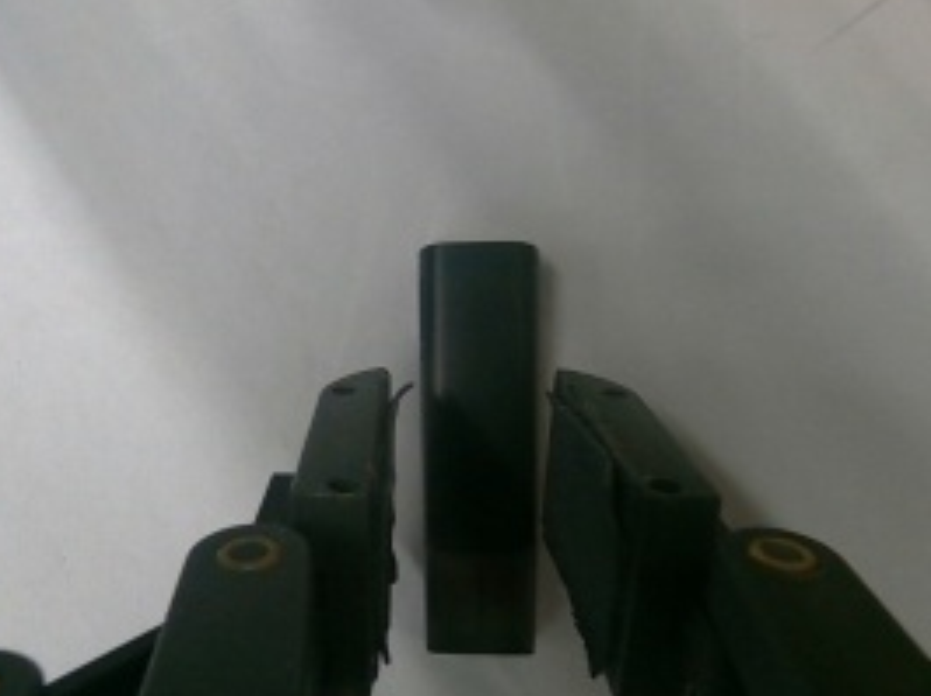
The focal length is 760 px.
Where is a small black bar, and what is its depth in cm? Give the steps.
Pixel: (477, 445)
Opposite edges: (479, 243), (479, 652)
Size in the image = 652 - 243 = 409 px
Physical size ≈ 6.0 cm
Depth = focal length * physical size / size in the image = 760 * 6.0 / 409 = 11.1 cm
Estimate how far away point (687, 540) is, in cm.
7.0
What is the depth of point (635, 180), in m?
0.124
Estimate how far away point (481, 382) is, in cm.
11.1
